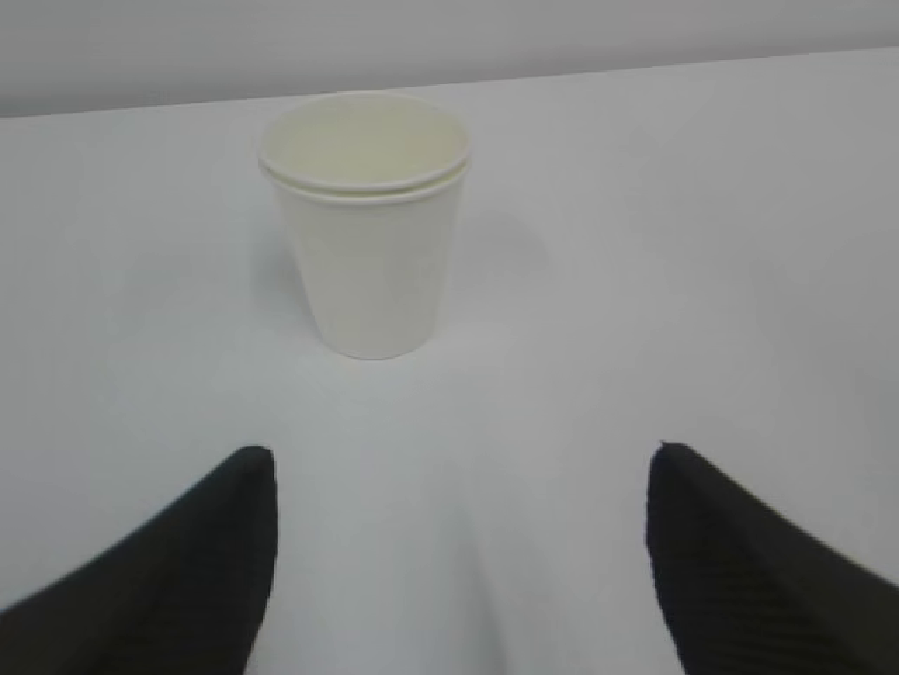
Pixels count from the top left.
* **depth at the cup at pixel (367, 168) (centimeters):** 27.2
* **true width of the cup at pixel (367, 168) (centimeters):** 6.2
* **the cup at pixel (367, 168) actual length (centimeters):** 10.0
